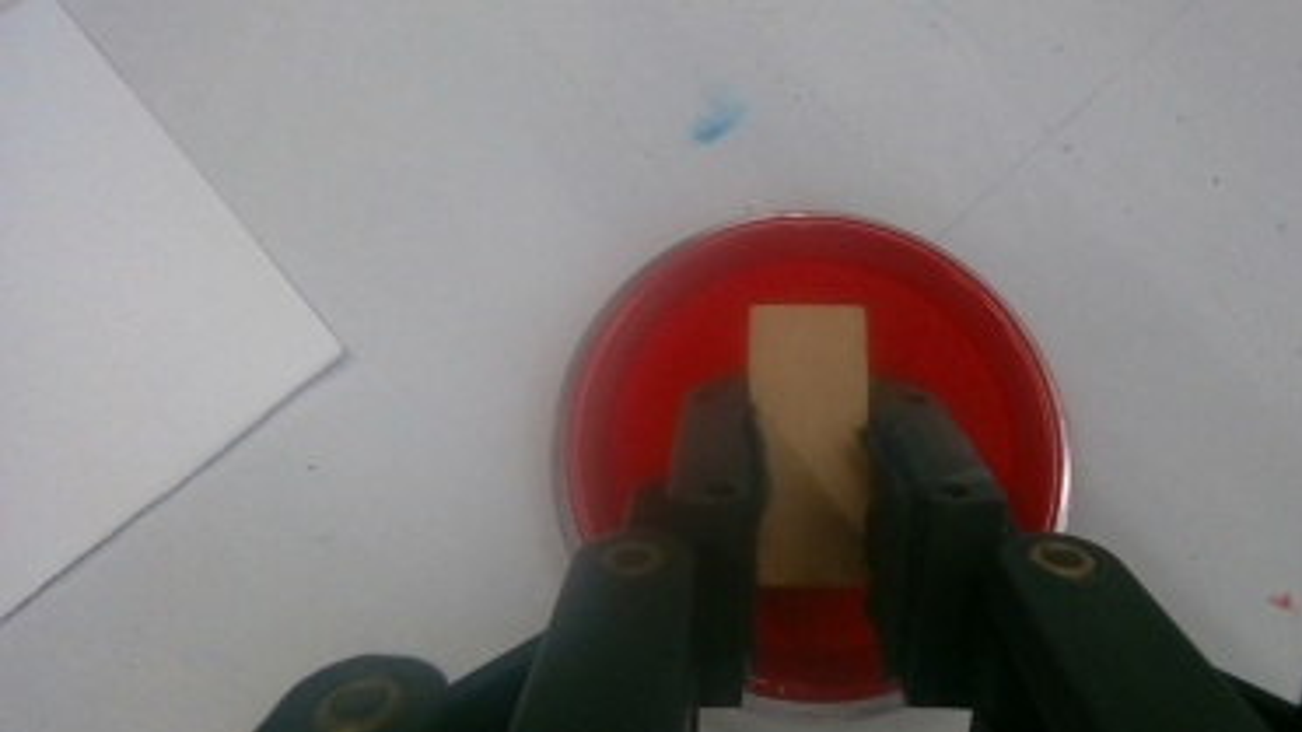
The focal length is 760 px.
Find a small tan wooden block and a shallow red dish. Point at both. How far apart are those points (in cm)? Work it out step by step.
Small tan wooden block: at (806, 341), depth ~ 9.4 cm
Shallow red dish: at (666, 337), depth ~ 12.3 cm
Gap in the image plane ~ 2.0 cm
Depth gap = 12.3 - 9.4 = 2.9 cm
Straight-line distance = sqrt(gap in the image plane**2 + depth gap**2) = sqrt(2.0**2 + 2.9**2) = 3.5 cm
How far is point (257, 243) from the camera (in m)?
0.14
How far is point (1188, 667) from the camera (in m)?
0.06
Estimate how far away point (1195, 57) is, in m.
0.15
